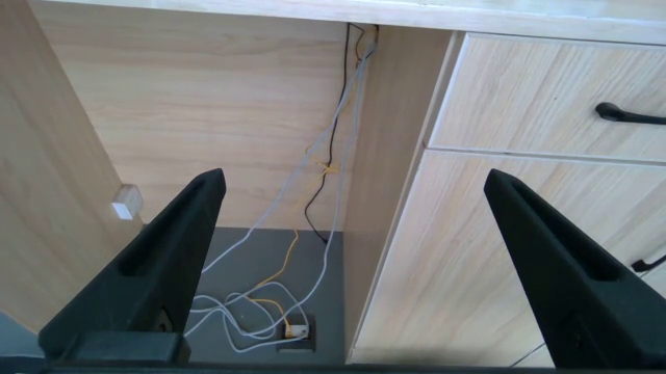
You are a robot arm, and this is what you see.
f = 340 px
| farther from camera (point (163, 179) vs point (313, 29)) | Point (163, 179). |
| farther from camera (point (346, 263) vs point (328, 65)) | Point (346, 263). |
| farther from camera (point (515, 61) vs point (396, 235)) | Point (396, 235). |
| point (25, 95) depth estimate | 782 millimetres. |
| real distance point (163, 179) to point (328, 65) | 669 millimetres. |
